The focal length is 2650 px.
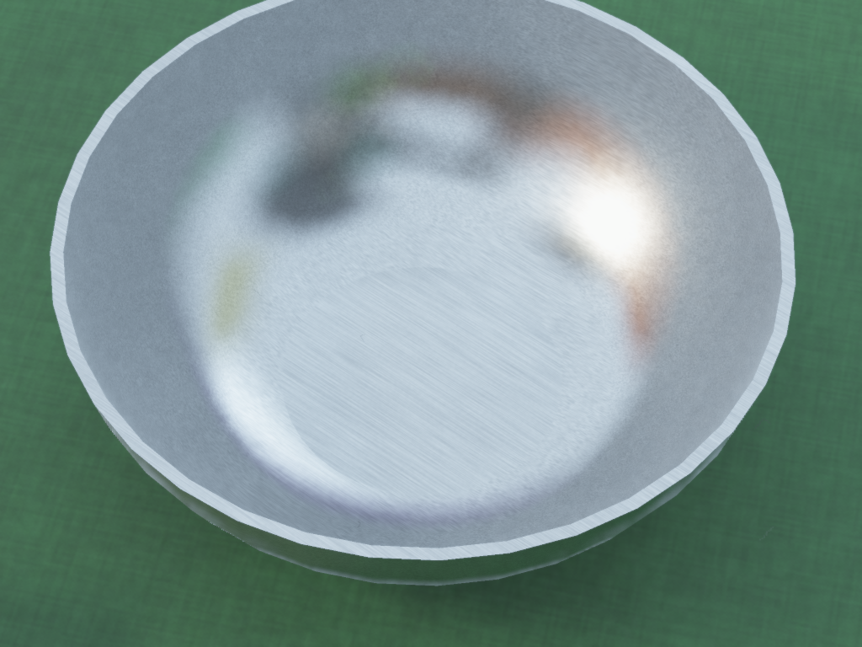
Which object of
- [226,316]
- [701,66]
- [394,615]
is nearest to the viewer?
[394,615]

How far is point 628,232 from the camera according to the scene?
0.661 metres

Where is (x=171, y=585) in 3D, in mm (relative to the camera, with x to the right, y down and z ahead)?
(-61, 61, 620)

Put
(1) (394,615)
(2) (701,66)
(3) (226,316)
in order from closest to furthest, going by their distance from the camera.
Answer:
1. (1) (394,615)
2. (3) (226,316)
3. (2) (701,66)

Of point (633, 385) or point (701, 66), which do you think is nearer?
point (633, 385)

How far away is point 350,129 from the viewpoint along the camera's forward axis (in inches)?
26.55

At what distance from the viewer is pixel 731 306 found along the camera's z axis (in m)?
0.630

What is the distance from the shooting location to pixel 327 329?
2.165 feet

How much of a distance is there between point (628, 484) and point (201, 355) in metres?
0.110

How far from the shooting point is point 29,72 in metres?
0.716

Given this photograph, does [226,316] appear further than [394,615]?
Yes

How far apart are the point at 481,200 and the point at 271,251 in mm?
55

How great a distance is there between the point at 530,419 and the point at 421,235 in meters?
0.062

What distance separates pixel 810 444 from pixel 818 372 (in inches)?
0.86

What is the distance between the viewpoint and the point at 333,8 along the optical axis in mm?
659

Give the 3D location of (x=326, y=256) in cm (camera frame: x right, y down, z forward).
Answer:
(-2.7, -1.7, 67.2)

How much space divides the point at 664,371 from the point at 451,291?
61 mm

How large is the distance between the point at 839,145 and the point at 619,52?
0.269ft

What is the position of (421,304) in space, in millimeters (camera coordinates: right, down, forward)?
(-2, -5, 665)

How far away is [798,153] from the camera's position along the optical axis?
70.1 cm

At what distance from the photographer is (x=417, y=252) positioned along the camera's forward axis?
674mm

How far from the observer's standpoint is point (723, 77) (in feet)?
2.352
